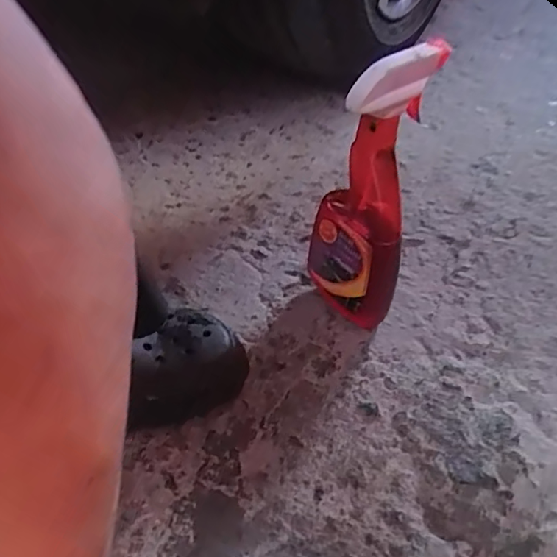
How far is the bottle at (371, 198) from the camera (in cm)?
47.2
